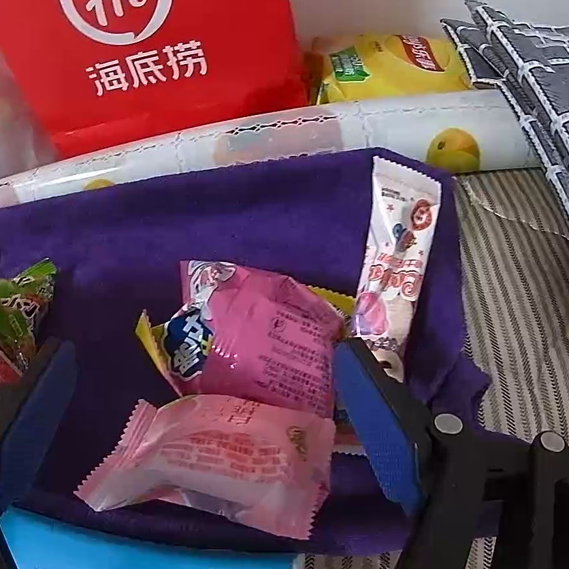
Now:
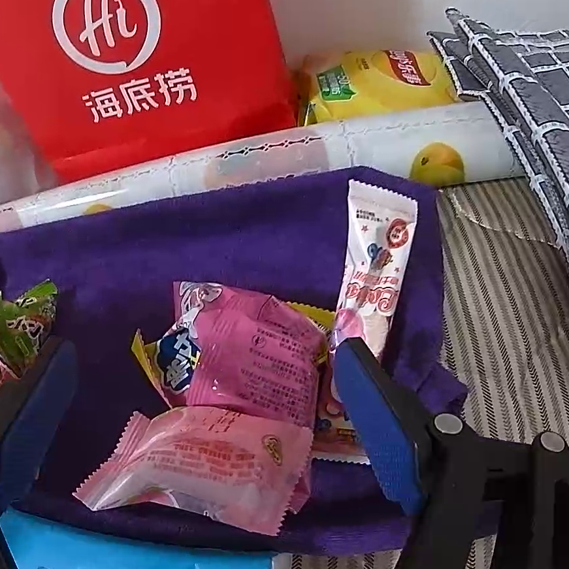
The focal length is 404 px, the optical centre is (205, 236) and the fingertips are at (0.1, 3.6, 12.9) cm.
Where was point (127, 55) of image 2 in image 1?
[136, 26]
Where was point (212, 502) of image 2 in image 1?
[230, 501]
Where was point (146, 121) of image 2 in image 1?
[152, 95]
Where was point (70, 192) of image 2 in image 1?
[70, 167]
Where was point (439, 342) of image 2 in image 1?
[461, 330]
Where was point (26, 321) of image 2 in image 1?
[21, 299]
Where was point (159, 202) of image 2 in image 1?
[164, 178]
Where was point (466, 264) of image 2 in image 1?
[481, 253]
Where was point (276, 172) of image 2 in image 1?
[288, 150]
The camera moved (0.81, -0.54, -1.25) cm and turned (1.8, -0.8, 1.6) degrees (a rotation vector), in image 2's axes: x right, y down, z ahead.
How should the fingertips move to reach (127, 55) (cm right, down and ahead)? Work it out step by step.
Same point in image 1: (136, 26)
Lens distortion: too large to triangulate
Depth by eye: about 26.9 cm
Right of the camera: about -5.7 cm
Down from the camera: about -13.2 cm
Offset = (right, down, depth) - fingertips = (-5.7, -13.2, 26.9) - (0.1, 3.6, 12.9) = (-5.8, -16.8, 14.0) cm
If I closed now, would that point be between the fingertips? no
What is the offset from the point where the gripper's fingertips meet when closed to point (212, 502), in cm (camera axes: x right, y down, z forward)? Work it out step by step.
Same point in image 1: (230, 501)
Lens distortion: too large to triangulate
Depth by eye: about 10.5 cm
Right of the camera: about 0.2 cm
Down from the camera: about 8.2 cm
Offset = (right, down, depth) - fingertips = (0.2, 8.2, 10.5) - (0.1, 3.6, 12.9) = (0.1, 4.6, -2.4) cm
If I closed now, would that point be between the fingertips? no
